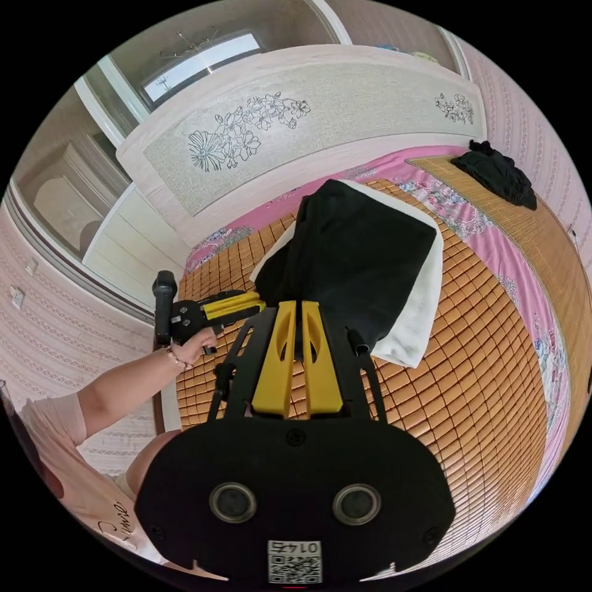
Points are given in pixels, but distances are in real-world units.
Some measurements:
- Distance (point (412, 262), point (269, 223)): 17 inches
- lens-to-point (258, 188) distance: 20 inches
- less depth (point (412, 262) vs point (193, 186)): point (412, 262)
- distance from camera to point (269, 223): 19 inches
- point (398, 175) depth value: 17 inches
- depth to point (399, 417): 8 inches
